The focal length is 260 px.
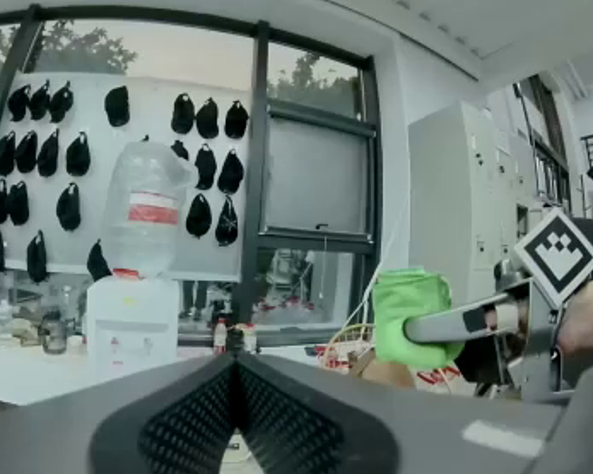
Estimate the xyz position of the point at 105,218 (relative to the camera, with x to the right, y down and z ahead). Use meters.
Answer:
(-0.635, -0.060, 0.704)

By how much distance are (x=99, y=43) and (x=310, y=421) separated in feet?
6.953

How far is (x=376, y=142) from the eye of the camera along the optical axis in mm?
1850

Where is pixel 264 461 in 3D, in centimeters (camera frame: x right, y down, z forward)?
(-0.8, 9.0, 8.5)

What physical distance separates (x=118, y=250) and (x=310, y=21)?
1943 mm

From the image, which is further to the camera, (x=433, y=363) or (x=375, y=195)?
(x=375, y=195)

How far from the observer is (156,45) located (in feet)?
4.210

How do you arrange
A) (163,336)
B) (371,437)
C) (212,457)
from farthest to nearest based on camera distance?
(163,336)
(212,457)
(371,437)

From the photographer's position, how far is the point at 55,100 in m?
0.972

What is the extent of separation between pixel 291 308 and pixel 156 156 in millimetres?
1276

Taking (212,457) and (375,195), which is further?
(375,195)

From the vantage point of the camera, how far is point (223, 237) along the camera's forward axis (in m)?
1.420

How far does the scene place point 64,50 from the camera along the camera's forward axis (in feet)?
3.302

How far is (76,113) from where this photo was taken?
106.5 centimetres

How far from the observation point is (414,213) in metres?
1.569

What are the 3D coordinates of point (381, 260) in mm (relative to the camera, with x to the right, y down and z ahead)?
(577, 161, 1759)

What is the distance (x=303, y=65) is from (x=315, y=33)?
0.947 ft

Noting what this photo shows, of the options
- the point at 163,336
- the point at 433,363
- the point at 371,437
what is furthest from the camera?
the point at 163,336

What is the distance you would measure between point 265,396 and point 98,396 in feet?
0.190

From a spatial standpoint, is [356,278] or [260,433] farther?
[356,278]

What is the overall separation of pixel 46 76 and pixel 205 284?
1.729 m

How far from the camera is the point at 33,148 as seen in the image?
3.083ft

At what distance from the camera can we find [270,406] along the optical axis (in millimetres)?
84
